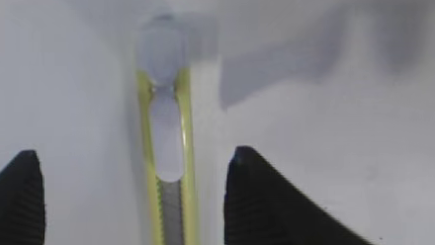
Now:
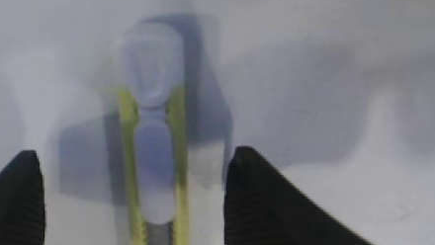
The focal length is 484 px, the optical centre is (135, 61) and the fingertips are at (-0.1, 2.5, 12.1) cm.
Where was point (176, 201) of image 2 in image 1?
[184, 163]
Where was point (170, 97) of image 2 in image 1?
[178, 77]
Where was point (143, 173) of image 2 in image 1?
[157, 140]
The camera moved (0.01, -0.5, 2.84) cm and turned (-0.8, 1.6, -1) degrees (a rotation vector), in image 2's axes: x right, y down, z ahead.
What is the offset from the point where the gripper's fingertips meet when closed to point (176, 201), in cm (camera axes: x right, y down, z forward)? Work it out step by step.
Same point in image 1: (184, 163)
Lens distortion: small
Without the rotation = (184, 163) rotated by (0.8, -1.6, 1) degrees = (169, 156)
Disparity in y = 156 − 201 = -45 px
Pixels from centre = 156 − 61 = 95 px
Depth = (focal length × move down − pixels from centre × move ahead) ÷ disparity = (484 × (-0.5) − 95 × 2.84) ÷ (-45) = (-242 − 269.8) ÷ (-45) = -511.8 ÷ (-45) = 11.4 cm
Right of the camera = (x − centre x) × depth ÷ focal length = (176 − 135) × 11.4 ÷ 484 = 1.0 cm
Down from the camera = (y − centre y) × depth ÷ focal length = (201 − 61) × 11.4 ÷ 484 = 3.3 cm
From the fingertips = (right, down, depth) − fingertips = (1.0, 3.3, 11.4) − (-0.1, 2.5, 12.1) = (1.1, 0.8, -0.7) cm
Between the fingers? yes
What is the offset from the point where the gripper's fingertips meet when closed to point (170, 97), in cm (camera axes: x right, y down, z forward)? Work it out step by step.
Same point in image 1: (178, 77)
Lens distortion: small
Without the rotation = (178, 77) rotated by (0.8, -1.6, 1) degrees = (164, 71)
Disparity in y = 71 − 97 = -26 px
Pixels from centre = 71 − 61 = 10 px
Depth = (focal length × move down − pixels from centre × move ahead) ÷ disparity = (484 × (-0.5) − 10 × 2.84) ÷ (-26) = (-242 − 28.4) ÷ (-26) = -270.4 ÷ (-26) = 10.4 cm
Right of the camera = (x − centre x) × depth ÷ focal length = (170 − 135) × 10.4 ÷ 484 = 0.8 cm
Down from the camera = (y − centre y) × depth ÷ focal length = (97 − 61) × 10.4 ÷ 484 = 0.8 cm
From the fingertips = (right, down, depth) − fingertips = (0.8, 0.8, 10.4) − (-0.1, 2.5, 12.1) = (0.9, -1.7, -1.7) cm
Between the fingers? no
